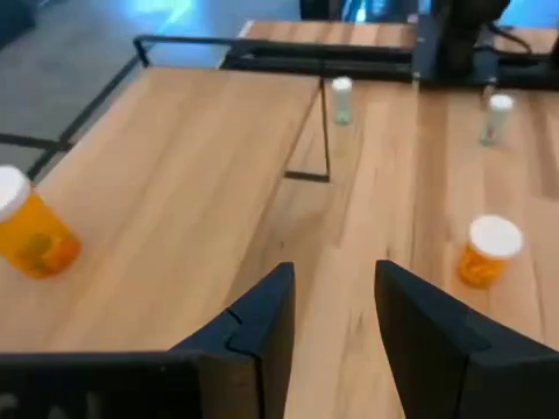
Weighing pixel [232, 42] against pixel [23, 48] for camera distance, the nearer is pixel [232, 42].
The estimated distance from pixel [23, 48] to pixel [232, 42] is 282.2 cm.
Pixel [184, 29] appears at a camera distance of 256.6 cm.
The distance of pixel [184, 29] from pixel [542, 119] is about 253.5 cm.
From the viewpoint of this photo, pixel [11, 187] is 22.3 cm away.
